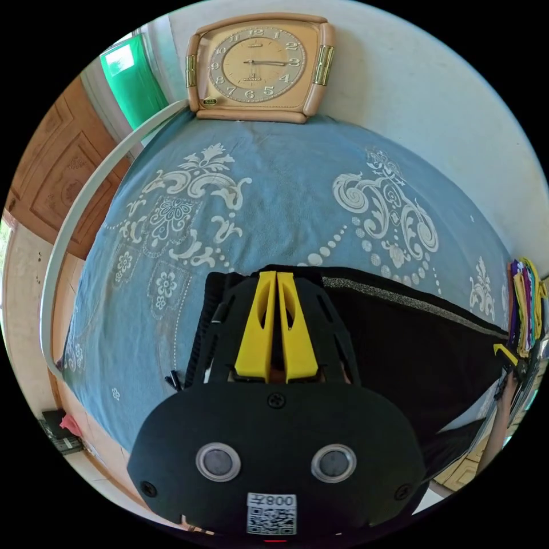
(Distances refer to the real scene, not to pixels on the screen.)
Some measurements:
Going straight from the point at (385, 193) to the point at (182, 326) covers 39.1 centimetres.
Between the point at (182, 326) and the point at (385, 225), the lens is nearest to the point at (182, 326).
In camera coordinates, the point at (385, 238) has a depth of 20.9 centimetres.
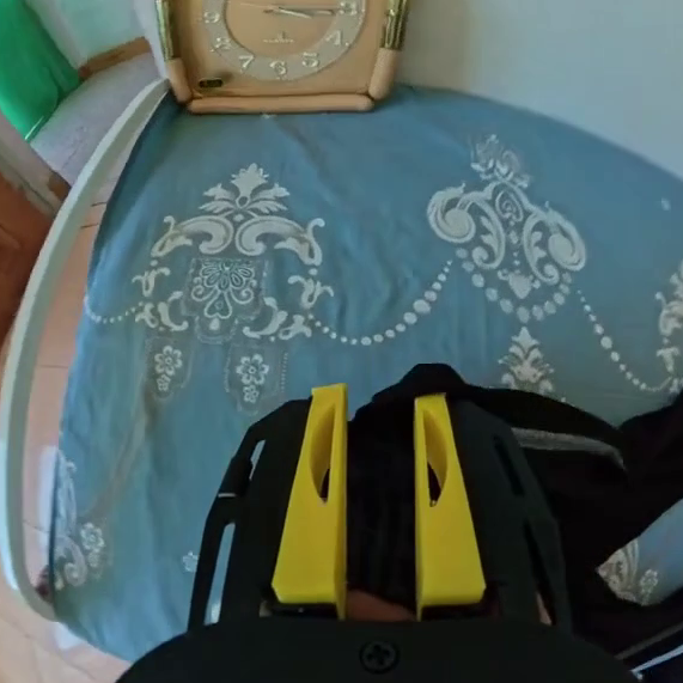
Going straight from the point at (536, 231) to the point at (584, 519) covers 38.0 centimetres.
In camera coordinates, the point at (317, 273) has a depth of 39.8 centimetres.
